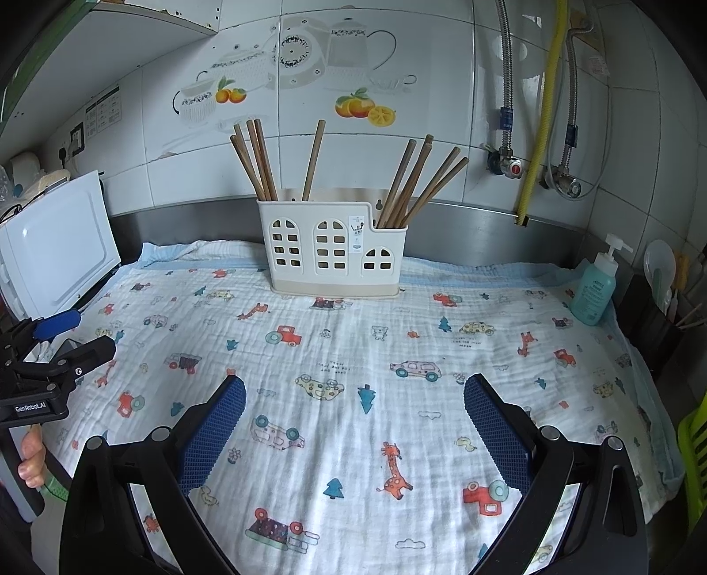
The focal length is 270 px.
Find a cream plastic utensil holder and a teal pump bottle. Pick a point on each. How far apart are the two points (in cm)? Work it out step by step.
Cream plastic utensil holder: at (325, 248), depth ≈ 34.6 cm
Teal pump bottle: at (585, 302), depth ≈ 33.6 cm
Difference in the image plane ≈ 43.6 cm
Depth difference = 34.6 - 33.6 = 1.0 cm
Total distance = √(difference in the image plane² + depth difference²) = √(43.6² + 1.0²) = 43.6 cm
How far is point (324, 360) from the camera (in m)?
0.294
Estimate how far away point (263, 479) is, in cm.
18.2
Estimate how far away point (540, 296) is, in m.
0.401
